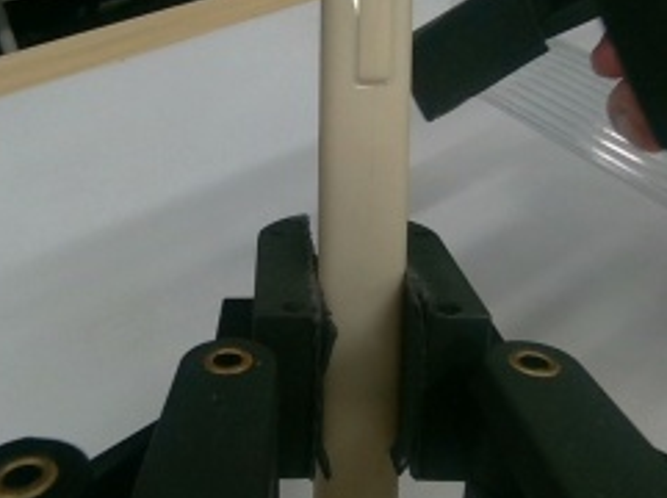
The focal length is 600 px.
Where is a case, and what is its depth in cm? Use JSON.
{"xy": [366, 106], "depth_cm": 8.4}
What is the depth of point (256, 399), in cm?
6.6
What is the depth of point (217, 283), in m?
0.25
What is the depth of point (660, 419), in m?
0.20
